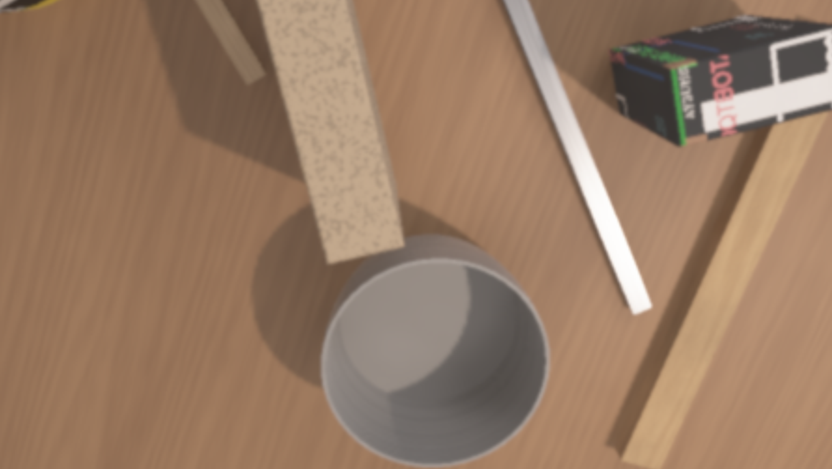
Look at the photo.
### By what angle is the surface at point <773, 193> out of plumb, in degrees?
Approximately 90 deg

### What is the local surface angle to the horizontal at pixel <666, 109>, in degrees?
Approximately 89 deg

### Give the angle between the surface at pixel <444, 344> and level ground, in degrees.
Approximately 0 deg

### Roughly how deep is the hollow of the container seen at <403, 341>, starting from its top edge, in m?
Approximately 0.05 meters

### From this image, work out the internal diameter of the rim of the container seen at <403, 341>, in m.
Approximately 0.09 meters

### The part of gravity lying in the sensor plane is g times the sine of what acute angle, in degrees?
Approximately 18 deg

